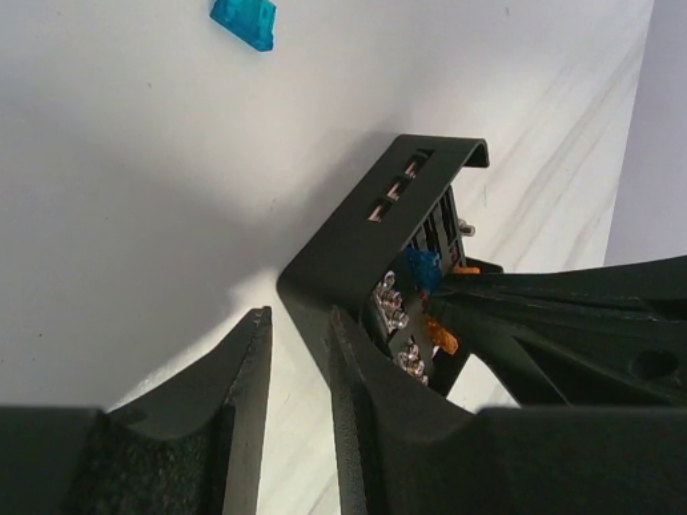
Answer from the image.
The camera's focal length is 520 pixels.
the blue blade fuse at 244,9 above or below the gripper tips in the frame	above
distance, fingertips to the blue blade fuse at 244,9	8 cm
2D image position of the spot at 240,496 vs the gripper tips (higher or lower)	lower
